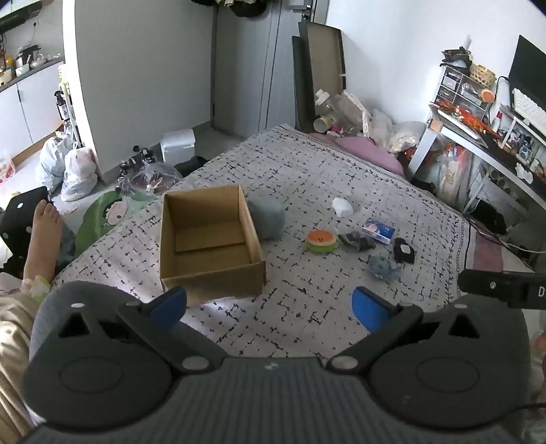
Report the depth value at the patterned bedspread @ (307, 307). (in cm)
41.2 cm

Which sits in front relative to the camera, the light blue plush @ (381, 266) or the white wad @ (342, 207)?
the light blue plush

what is distance of the grey-blue cushion @ (268, 218) to the camera
(in cm)
47.5 cm

Does the camera see the dark crumpled cloth @ (358, 240) at a greater distance than the surface at (435, 60)? Yes or no?
no

Give me the direct distance from the orange-and-green plush @ (320, 240) to the grey-blue cushion @ (268, 218). (in cm)
10.8 cm

How far away from the viewer does the orange-and-green plush @ (320, 240) sit in cm?
47.7 cm

